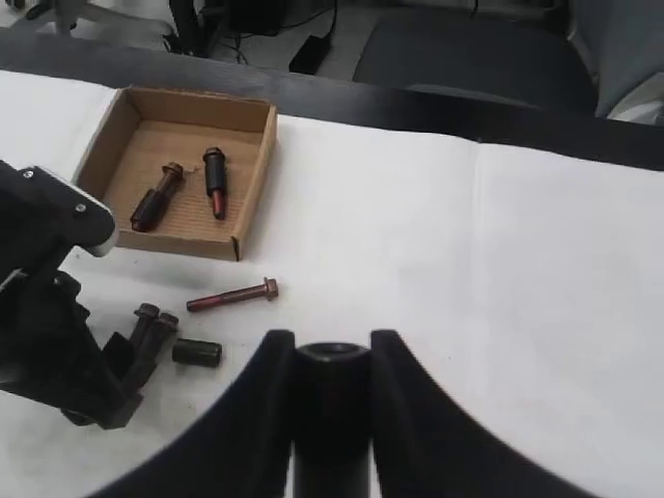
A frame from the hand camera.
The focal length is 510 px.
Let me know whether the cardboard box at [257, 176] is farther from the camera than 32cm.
Yes.

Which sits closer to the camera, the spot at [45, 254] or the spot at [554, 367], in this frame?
The spot at [45, 254].

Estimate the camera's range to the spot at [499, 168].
50.4cm.

